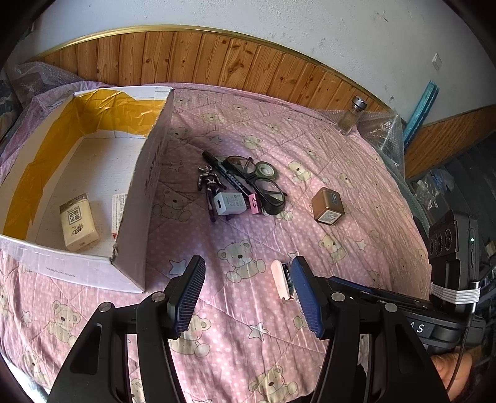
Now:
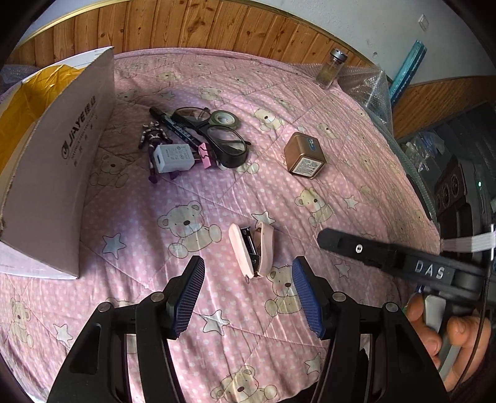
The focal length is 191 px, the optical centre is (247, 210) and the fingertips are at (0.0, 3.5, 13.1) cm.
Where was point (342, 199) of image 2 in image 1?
[354, 242]
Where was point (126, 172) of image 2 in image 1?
[189, 209]
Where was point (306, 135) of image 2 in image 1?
[330, 190]
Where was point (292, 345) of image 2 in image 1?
[311, 352]
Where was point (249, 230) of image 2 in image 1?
[287, 265]
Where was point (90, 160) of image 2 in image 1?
[154, 193]
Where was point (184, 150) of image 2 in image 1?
[239, 198]
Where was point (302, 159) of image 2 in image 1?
[326, 211]
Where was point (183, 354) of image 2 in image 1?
[233, 354]
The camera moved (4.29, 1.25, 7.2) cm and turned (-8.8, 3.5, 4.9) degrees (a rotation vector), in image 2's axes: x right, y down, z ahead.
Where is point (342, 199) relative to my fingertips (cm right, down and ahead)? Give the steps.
Same point in image 1: (354, 242)
Lens distortion: too large to triangulate
Depth: about 29.2 cm
Right of the camera: about 16.0 cm
Down from the camera: about -1.8 cm
From the fingertips = (right, down, depth) - fingertips = (16.0, -1.8, 29.2) - (0.0, 3.5, 13.1) = (16.0, -5.3, 16.1) cm
Is that point where the fingertips would close? no
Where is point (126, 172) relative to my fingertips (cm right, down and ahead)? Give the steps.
Same point in image 1: (189, 209)
Lens distortion: too large to triangulate
Depth: about 20.1 cm
Right of the camera: about -15.1 cm
Down from the camera: about -4.7 cm
From the fingertips = (right, down, depth) - fingertips = (-15.1, -4.7, 20.1) - (0.0, 3.5, 13.1) = (-15.1, -8.2, 7.0) cm
Is that point where the fingertips would close? no
